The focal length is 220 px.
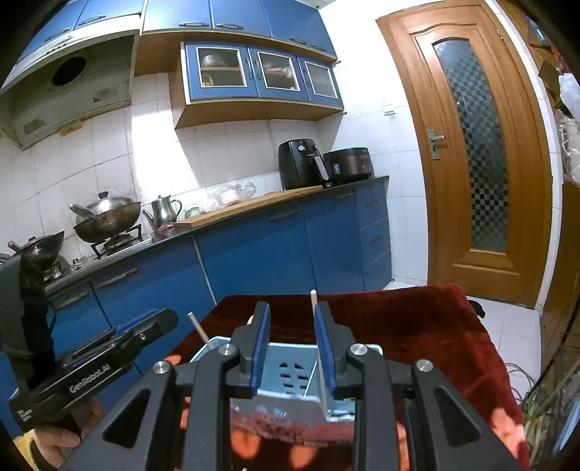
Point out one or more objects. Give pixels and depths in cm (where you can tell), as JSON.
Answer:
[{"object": "black air fryer", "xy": [301, 164], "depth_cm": 112.8}, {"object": "wok", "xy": [107, 219], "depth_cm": 56.3}, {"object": "wooden door", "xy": [471, 145]}]

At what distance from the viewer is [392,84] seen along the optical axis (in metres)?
0.99

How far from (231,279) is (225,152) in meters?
0.81

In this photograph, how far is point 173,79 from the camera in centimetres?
79.6

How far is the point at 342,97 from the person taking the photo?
51.00 inches

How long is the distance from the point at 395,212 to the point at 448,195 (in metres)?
0.41

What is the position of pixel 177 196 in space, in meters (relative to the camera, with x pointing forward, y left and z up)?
(1.042, 0.595, 0.291)

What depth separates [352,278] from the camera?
121.6 cm

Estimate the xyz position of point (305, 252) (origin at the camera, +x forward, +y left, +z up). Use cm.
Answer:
(96.9, -6.4, -0.5)

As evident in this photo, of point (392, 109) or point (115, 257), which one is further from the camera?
point (392, 109)

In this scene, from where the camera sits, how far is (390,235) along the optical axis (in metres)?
1.47

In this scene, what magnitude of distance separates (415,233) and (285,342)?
1.29 meters

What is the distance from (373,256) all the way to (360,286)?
0.707 feet

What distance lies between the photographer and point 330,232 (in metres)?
1.06

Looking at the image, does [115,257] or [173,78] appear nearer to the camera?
[115,257]

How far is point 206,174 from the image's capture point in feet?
3.69

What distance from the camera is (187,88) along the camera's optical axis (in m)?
0.71
